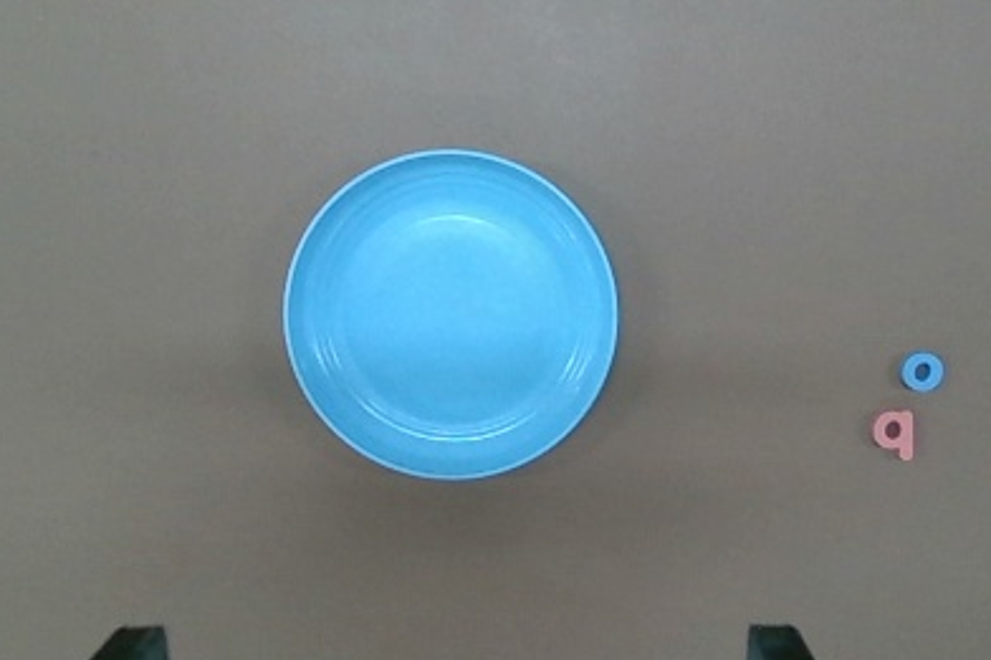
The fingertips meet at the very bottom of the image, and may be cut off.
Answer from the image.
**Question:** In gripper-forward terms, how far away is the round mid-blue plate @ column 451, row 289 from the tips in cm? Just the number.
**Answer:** 43.8

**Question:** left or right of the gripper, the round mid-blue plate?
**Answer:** left

